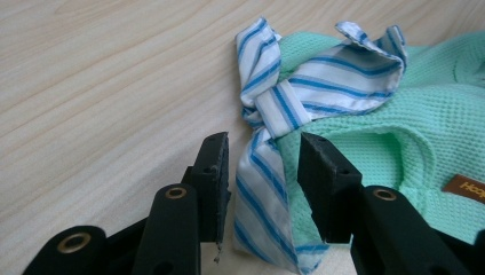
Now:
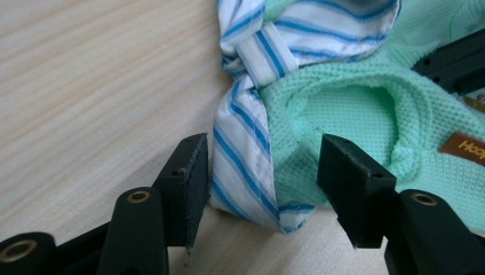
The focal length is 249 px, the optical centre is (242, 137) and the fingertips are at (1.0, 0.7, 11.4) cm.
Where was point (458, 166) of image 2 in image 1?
[460, 204]
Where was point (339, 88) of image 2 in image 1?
[348, 139]
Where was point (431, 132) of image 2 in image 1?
[435, 173]
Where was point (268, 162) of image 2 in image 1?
[285, 210]
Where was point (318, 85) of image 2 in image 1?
[329, 135]
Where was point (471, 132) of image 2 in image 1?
[472, 173]
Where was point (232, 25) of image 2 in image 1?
[251, 79]
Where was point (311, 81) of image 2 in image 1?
[322, 132]
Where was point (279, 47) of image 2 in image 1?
[293, 102]
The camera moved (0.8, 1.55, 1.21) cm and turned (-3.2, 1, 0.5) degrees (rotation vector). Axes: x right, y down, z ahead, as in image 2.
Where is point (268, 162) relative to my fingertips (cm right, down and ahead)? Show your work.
Match in image 1: (285, 210)
Lens distortion: small
With the camera's turn undone = (285, 210) rotated by (3.2, -1, -0.5) degrees = (281, 195)
Parallax in y = 195 - 162 = 33 px
Pixels from centre = 195 - 137 = 58 px
Depth = (focal length * move down - pixels from centre * move ahead) / parallax = (249 * 1.55 - 58 * 1.21) / 33 = (385.95 - 70.18) / 33 = 315.77 / 33 = 9.6 cm
Right of the camera = (x - centre x) * depth / focal length = (268 - 242) * 9.6 / 249 = 1.0 cm
Down from the camera = (y - centre y) * depth / focal length = (162 - 137) * 9.6 / 249 = 1.0 cm
From the fingertips = (right, down, depth) - fingertips = (1.0, 1.0, 9.6) - (1.0, 0.7, 11.4) = (0.0, 0.3, -1.8) cm
Between the fingers? yes
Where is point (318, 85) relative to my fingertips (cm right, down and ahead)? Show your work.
Match in image 1: (329, 135)
Lens distortion: small
With the camera's turn undone = (329, 135) rotated by (3.2, -1, -0.5) degrees = (324, 120)
Parallax in y = 120 - 85 = 35 px
Pixels from centre = 120 - 137 = -17 px
Depth = (focal length * move down - pixels from centre * move ahead) / parallax = (249 * 1.55 - (-17) * 1.21) / 35 = (385.95 - (-20.57)) / 35 = 406.52 / 35 = 11.6 cm
Right of the camera = (x - centre x) * depth / focal length = (318 - 242) * 11.6 / 249 = 3.5 cm
Down from the camera = (y - centre y) * depth / focal length = (85 - 137) * 11.6 / 249 = -2.4 cm
From the fingertips = (right, down, depth) - fingertips = (3.5, -2.4, 11.6) - (1.0, 0.7, 11.4) = (2.5, -3.1, 0.2) cm
Between the fingers? no
